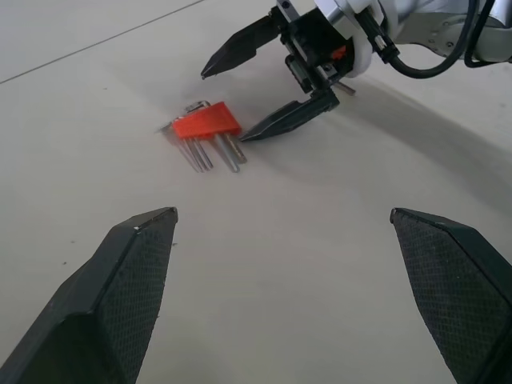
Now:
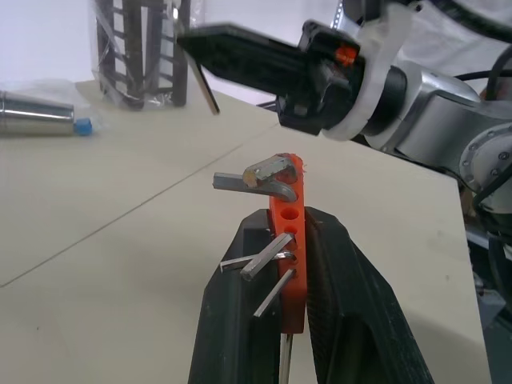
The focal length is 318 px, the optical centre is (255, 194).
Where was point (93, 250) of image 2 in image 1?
[145, 47]
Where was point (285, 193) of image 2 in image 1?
moved
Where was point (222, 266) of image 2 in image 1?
on the gripper
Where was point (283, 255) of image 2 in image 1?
moved
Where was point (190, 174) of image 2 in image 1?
out of view
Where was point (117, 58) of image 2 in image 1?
out of view
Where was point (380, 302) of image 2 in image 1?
on the gripper
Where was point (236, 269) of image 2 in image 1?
on the gripper
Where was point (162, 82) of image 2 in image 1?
out of view
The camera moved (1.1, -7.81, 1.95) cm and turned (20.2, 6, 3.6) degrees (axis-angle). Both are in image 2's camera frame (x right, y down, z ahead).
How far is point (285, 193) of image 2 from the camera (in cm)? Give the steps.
In image 1: it moved, so can't triangulate
Estimated depth ≈ 8.0 cm
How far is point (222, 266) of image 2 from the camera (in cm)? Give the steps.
In image 1: it moves with the camera, so can't triangulate
Estimated depth ≈ 6.8 cm
